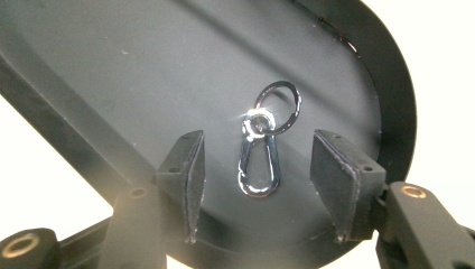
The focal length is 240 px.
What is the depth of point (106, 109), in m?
0.150
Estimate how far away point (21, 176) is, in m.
0.148
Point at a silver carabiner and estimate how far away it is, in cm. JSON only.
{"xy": [258, 193], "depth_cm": 13.8}
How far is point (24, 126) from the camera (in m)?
0.153
